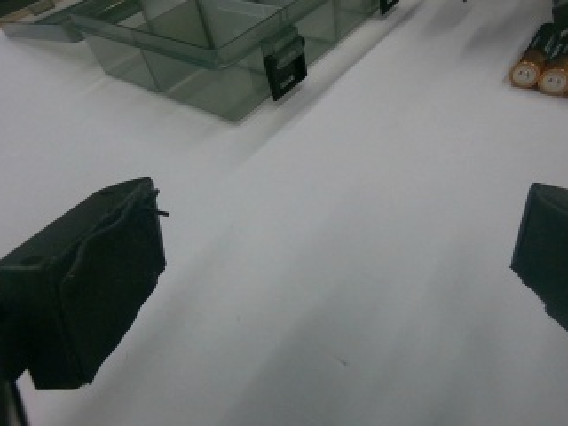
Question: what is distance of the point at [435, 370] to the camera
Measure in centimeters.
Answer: 11.1cm.

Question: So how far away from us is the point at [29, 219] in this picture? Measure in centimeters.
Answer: That's 18.4cm.

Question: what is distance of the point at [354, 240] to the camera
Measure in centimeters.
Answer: Roughly 14.7cm from the viewpoint.

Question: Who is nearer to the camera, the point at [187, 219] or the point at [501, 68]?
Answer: Looks like the point at [187, 219].

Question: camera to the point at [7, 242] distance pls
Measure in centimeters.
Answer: Somewhere near 17.6cm.

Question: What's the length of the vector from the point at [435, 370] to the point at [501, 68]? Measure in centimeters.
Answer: About 18.1cm.

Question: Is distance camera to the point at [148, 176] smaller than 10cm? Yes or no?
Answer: No.

